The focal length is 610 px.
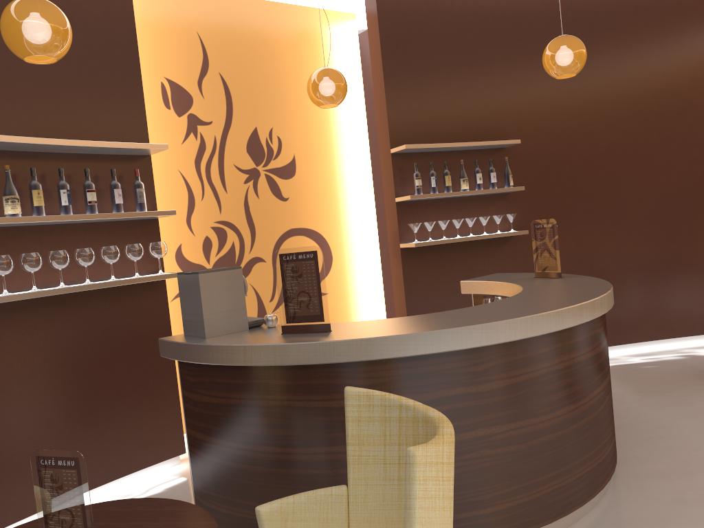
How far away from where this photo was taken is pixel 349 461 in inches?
83.4

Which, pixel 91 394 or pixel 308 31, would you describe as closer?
pixel 91 394

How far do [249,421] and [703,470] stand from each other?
2.61 metres

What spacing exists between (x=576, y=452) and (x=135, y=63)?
3697 mm

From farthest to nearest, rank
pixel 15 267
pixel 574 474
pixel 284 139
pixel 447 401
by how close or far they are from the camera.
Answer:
1. pixel 284 139
2. pixel 15 267
3. pixel 574 474
4. pixel 447 401

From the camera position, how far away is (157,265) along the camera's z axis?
429cm

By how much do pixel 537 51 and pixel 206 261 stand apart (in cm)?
386

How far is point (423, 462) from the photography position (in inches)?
58.5

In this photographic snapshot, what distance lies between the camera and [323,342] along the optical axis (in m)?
2.66

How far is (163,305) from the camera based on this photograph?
170 inches

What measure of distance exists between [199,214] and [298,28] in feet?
6.91

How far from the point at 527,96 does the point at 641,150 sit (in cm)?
136

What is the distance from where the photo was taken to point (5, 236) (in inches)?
139

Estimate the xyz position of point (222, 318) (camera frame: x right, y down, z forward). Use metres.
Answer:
(-0.67, 0.28, 3.14)

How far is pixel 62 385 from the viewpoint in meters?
3.77

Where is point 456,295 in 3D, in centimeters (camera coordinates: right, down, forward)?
(100, 31, 587)

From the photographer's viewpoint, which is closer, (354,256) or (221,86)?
(221,86)

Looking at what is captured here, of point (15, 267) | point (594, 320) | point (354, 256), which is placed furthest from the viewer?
point (354, 256)

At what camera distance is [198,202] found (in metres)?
5.29

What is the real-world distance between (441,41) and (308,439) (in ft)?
14.2

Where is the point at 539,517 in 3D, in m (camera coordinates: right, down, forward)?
(0.88, 1.19, 2.87)

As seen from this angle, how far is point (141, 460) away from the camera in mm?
4154

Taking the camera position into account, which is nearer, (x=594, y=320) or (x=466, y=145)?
(x=594, y=320)
